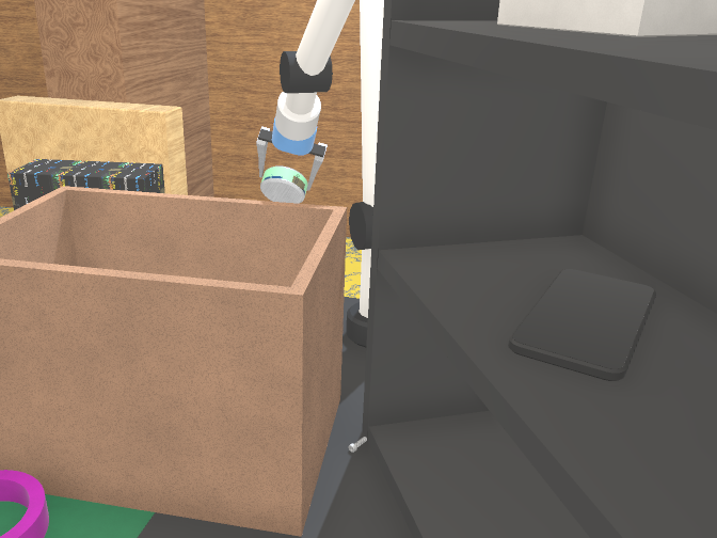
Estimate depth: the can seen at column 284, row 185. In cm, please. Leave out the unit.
117.7
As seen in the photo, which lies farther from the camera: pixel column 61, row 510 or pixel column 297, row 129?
pixel column 297, row 129
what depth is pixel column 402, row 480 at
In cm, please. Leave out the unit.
57.9
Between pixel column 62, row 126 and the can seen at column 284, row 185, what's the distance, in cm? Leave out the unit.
105.5
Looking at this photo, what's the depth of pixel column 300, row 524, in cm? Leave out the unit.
53.0
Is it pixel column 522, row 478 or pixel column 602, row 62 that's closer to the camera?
pixel column 602, row 62
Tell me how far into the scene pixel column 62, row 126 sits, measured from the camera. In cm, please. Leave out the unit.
187.8
